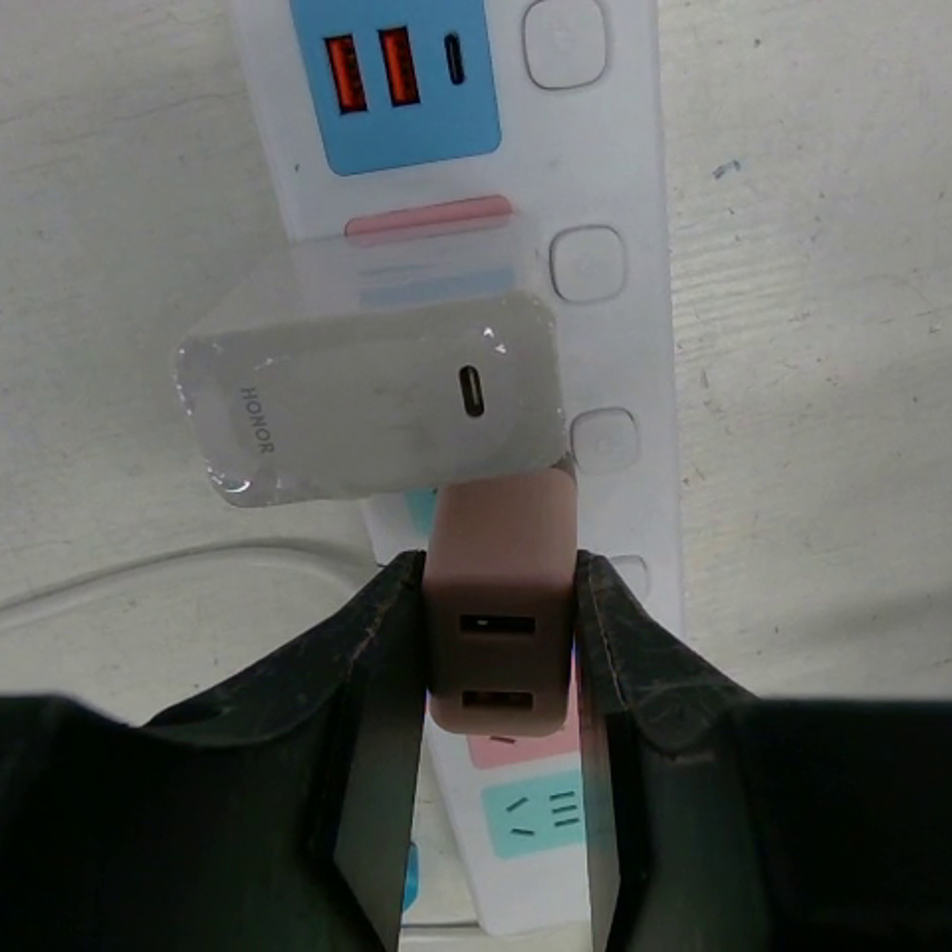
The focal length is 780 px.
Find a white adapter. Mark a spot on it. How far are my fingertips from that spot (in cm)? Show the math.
Where the fingertips would meet: pixel (504, 571), depth ≈ 14.9 cm
White adapter: pixel (369, 365), depth ≈ 11.0 cm
Ahead = object depth - fingertip depth = 11.0 - 14.9 = -3.9 cm
Right of the fingertips ≈ -1.8 cm
Down from the fingertips ≈ -3.3 cm
Distance = √(ahead² + right² + down²) = √((-3.9)² + (-1.8)² + (-3.3)²) = 5.4 cm
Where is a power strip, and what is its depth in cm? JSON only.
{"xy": [403, 108], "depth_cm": 14.5}
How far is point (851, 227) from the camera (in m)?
0.199
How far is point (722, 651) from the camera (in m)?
0.262
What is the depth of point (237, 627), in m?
0.233
